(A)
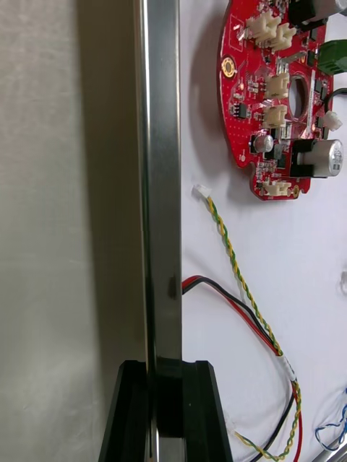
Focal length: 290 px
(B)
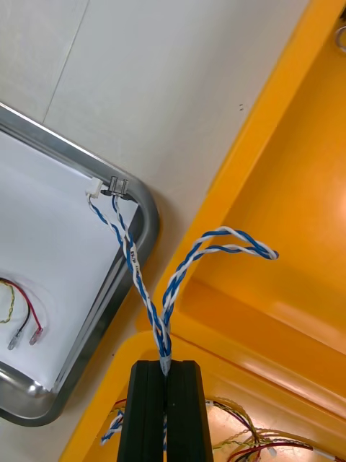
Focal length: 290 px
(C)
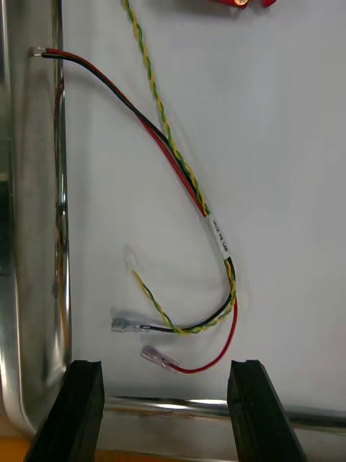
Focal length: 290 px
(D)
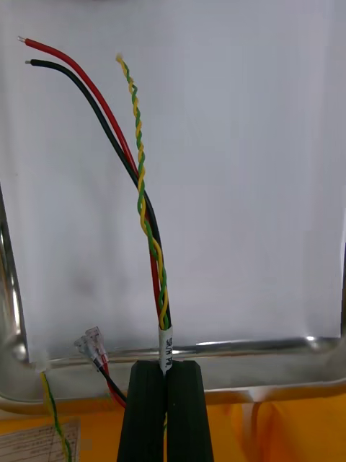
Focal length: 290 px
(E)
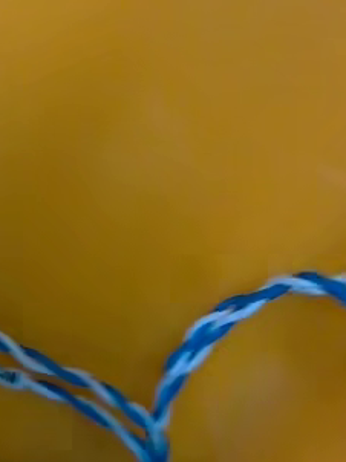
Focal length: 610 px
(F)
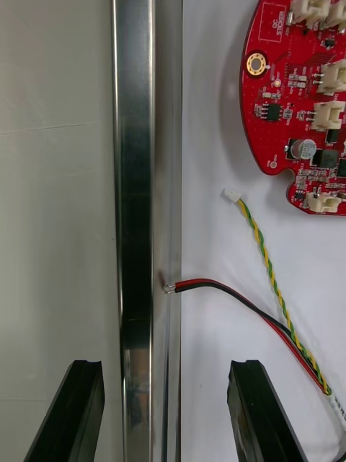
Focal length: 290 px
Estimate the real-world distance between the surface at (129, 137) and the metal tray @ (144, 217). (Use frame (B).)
70 millimeters
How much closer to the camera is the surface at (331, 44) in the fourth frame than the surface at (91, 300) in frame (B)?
105 millimeters
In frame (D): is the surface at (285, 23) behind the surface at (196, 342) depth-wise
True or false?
false
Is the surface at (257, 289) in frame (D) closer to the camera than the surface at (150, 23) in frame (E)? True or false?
false
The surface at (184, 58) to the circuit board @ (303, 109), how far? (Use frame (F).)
43 millimeters
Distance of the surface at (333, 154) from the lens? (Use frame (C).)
134 millimeters
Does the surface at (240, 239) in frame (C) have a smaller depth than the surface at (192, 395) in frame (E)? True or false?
false
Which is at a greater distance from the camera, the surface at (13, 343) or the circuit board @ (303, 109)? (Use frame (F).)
the surface at (13, 343)
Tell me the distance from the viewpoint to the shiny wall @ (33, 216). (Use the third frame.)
127 millimeters
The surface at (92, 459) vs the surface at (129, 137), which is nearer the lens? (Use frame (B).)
the surface at (129, 137)
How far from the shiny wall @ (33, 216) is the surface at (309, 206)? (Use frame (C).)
132 millimeters
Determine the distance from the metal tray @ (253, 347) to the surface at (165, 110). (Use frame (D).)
164 millimeters
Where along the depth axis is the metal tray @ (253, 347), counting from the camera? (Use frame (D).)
196 millimeters
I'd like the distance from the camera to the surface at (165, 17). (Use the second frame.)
211 millimeters
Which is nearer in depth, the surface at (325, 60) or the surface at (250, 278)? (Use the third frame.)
the surface at (325, 60)
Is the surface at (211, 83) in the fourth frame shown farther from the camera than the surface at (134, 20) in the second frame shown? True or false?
false
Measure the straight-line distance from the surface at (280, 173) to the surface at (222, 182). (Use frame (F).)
22 millimeters
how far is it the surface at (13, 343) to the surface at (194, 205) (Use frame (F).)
107 millimeters
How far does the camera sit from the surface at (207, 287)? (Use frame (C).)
156 millimeters
